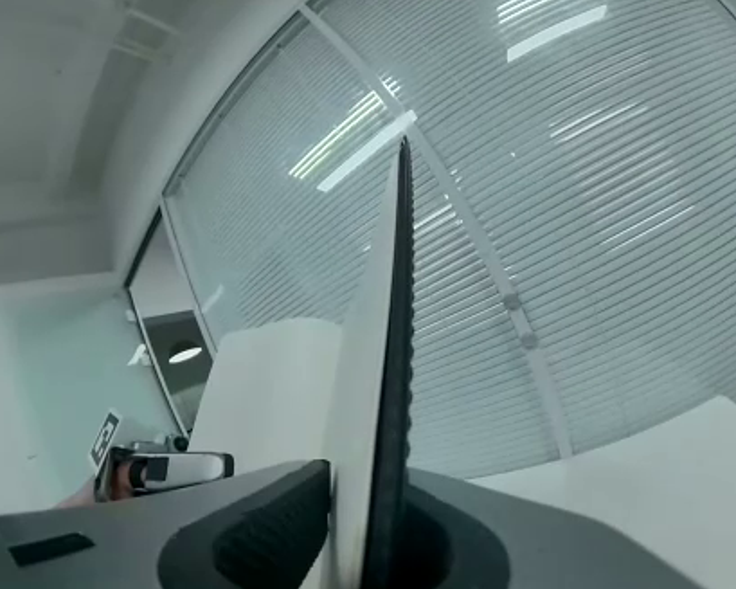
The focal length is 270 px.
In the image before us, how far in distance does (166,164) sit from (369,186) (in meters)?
1.20

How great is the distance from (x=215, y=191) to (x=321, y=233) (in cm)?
61.7

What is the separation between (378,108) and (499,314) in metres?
0.66

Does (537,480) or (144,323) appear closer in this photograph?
(537,480)

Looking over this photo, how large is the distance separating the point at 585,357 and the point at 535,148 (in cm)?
51.2

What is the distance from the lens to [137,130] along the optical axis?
1.29 meters

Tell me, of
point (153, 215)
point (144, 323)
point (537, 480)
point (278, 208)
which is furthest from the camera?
point (144, 323)

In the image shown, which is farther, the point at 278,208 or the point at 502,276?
the point at 278,208

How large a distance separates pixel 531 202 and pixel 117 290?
8.283ft

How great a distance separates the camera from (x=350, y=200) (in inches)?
31.39

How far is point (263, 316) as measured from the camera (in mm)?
982

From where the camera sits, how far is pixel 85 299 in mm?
1402

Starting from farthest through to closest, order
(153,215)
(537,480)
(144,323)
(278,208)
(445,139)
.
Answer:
(144,323), (153,215), (278,208), (445,139), (537,480)

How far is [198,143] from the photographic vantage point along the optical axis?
1.07m

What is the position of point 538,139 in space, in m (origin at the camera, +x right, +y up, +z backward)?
(0.418, 0.379, -0.574)

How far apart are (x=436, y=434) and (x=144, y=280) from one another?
2.07m

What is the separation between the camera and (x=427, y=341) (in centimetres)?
73.1

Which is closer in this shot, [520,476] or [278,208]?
[520,476]

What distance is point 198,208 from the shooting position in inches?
43.97

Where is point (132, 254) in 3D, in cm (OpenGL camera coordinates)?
(-159.0, 30.9, -145.7)

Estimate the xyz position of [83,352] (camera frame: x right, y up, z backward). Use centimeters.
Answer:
(-198.5, -36.1, -128.3)

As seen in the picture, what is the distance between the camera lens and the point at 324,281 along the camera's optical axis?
857mm

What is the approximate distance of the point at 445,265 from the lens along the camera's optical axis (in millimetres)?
698
